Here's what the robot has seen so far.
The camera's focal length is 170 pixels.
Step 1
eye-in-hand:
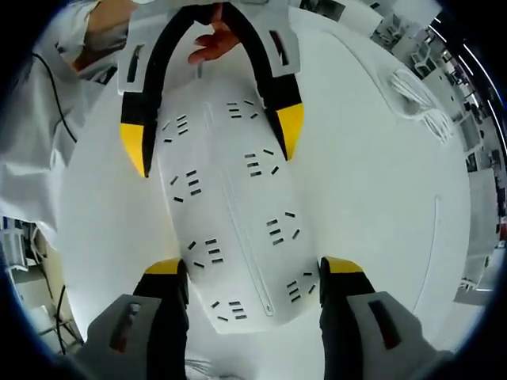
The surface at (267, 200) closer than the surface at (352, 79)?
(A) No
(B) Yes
B
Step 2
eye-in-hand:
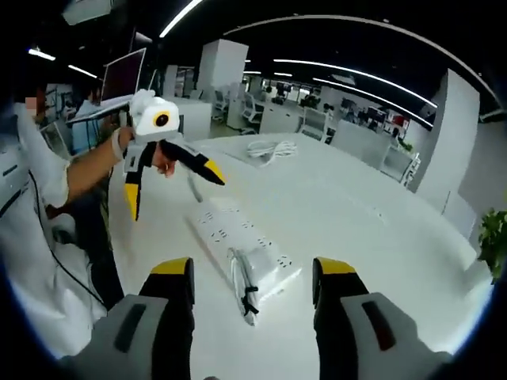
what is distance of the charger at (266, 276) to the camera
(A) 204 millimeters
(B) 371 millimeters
A
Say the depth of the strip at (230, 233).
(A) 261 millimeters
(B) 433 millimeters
A
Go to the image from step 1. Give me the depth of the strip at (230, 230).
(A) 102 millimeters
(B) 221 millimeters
A
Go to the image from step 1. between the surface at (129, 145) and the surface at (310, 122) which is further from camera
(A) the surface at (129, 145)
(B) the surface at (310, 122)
B
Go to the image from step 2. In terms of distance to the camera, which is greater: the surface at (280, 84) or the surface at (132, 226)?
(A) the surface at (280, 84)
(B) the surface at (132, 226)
A
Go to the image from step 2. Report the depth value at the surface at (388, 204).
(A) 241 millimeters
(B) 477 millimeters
B
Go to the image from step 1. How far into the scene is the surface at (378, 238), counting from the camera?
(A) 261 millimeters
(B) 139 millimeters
B
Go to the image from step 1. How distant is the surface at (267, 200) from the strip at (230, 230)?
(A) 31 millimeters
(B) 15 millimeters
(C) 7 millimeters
A
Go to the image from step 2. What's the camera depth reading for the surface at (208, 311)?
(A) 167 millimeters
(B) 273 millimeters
A
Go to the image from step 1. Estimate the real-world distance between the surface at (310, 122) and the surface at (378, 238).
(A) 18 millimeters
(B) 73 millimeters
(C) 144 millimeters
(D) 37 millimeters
C
